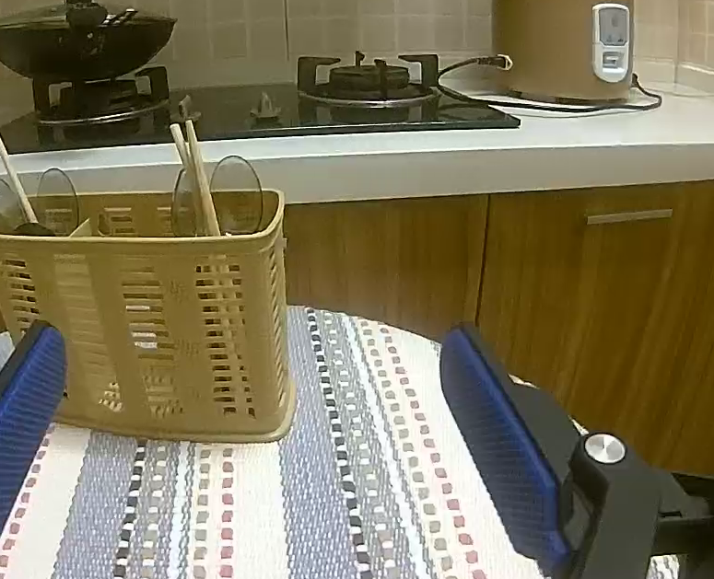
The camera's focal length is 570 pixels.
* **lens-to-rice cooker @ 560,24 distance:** 767 millimetres
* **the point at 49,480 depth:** 303 millimetres
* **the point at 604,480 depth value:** 79 millimetres
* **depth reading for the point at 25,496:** 288 millimetres
